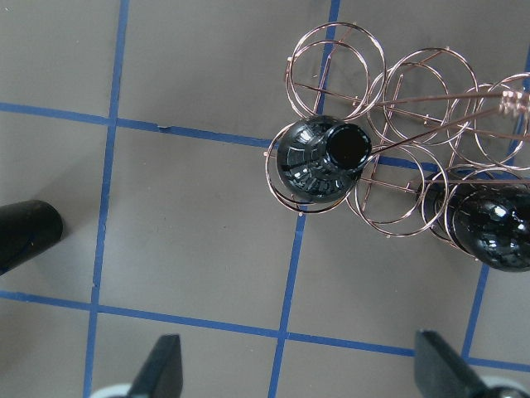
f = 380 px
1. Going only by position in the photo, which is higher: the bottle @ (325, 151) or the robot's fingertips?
The bottle @ (325, 151) is higher in the photo.
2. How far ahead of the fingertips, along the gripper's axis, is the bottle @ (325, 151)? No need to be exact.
Approx. 6 cm.
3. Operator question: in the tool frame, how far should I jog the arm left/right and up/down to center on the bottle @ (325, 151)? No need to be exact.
Move the gripper 2 cm right and 8 cm up.
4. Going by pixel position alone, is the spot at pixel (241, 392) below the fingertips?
Yes.
